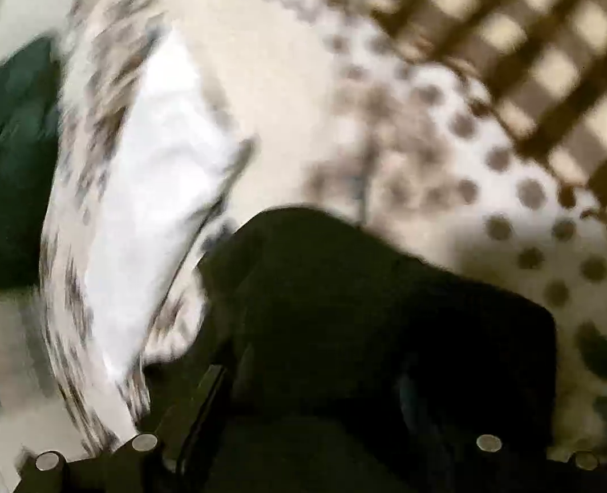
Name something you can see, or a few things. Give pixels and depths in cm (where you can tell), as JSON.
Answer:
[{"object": "white cloth", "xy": [158, 181], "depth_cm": 27.2}, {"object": "black garment", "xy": [364, 307]}]

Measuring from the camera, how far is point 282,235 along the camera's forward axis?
175 mm

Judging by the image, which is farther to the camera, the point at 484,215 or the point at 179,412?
the point at 484,215

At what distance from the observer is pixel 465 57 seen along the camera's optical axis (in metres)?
0.118

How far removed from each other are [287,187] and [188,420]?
0.137 meters

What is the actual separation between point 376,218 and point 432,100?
0.196 ft

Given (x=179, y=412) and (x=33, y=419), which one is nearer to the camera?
(x=179, y=412)

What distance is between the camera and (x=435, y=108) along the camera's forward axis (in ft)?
0.429

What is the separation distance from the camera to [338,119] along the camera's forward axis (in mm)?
164

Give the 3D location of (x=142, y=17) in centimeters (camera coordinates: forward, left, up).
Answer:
(34.5, 20.6, 30.1)

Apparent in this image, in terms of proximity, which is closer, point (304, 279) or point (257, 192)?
point (304, 279)

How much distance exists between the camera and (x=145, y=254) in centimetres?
30.3

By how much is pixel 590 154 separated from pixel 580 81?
29mm

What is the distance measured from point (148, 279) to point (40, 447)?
1.594 m

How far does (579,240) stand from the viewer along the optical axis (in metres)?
0.098

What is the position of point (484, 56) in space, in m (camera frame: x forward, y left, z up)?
(0.113, -0.071, 0.080)

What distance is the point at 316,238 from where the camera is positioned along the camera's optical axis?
16.2cm

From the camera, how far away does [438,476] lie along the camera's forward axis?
0.193 feet
